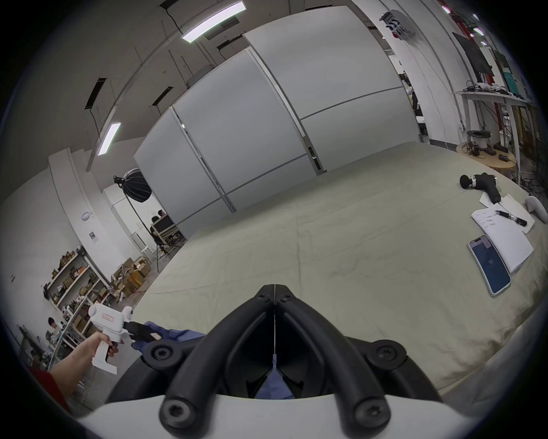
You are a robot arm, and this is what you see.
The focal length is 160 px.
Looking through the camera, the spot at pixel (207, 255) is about 83.3 cm away.
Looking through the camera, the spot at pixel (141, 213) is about 485.4 cm away.
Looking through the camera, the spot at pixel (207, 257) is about 81.2 cm away.
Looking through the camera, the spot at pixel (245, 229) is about 88.0 cm away.
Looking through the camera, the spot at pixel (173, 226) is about 360.6 cm away.
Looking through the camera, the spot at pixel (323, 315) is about 29.7 cm away.
